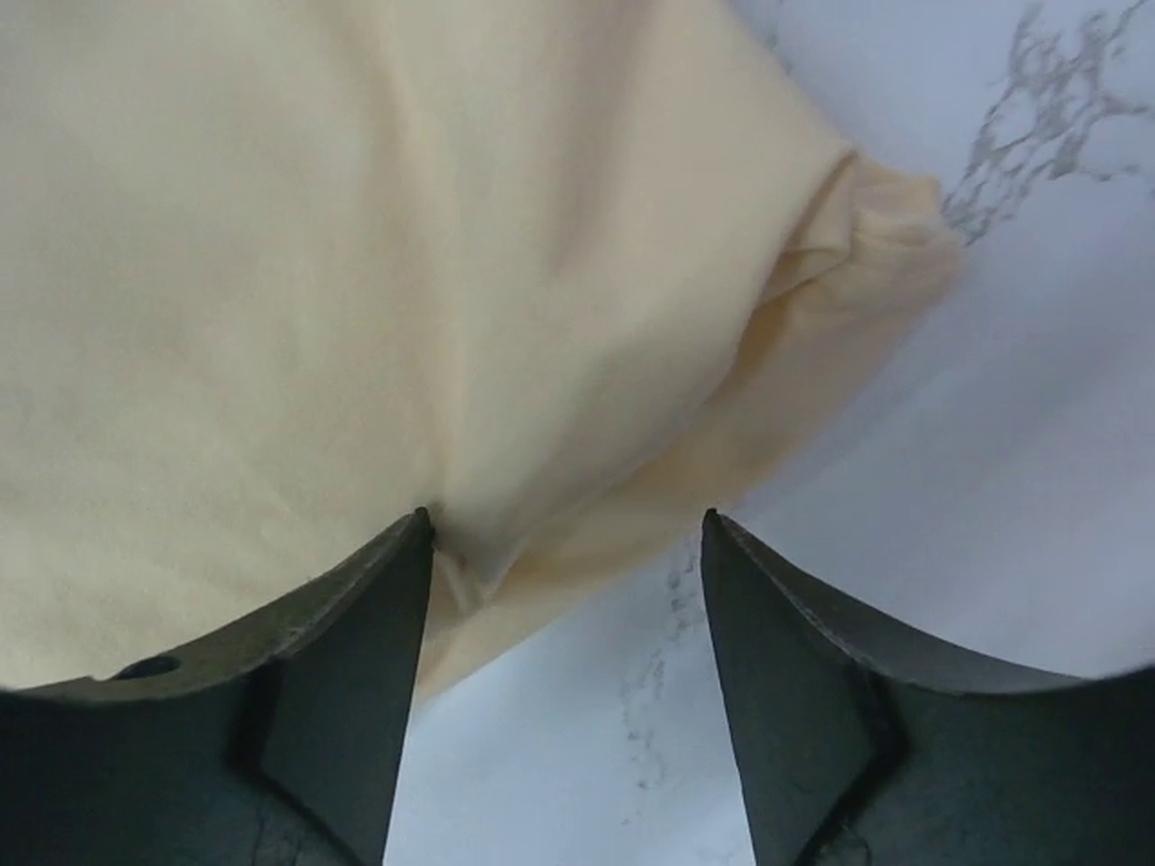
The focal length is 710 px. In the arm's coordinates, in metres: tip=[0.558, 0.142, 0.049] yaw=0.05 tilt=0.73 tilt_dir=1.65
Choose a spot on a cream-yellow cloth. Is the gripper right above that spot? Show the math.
Cream-yellow cloth: pixel (531, 269)
Where the gripper would land: (566, 526)
Error right in the picture ≈ -0.005 m
Error up in the picture ≈ 0.053 m
Picture right, in the arm's axes = (cos(yaw), sin(yaw)) = (cos(0.05), sin(0.05)) = (0.999, 0.050)
Picture up, in the arm's axes = (-sin(yaw), cos(yaw)) = (-0.050, 0.999)
Move = error right × picture right + error up × picture up = -0.005 × (0.999, 0.050) + 0.053 × (-0.050, 0.999) = (-0.008, 0.053) m
New position = tip + move = (0.558, 0.142) + (-0.008, 0.053) = (0.550, 0.195) m
Length of the move = √((-0.008)² + 0.053²) = 0.054 m
Lined up (within 0.02 m)? 0.054 ≥ 0.02, so no
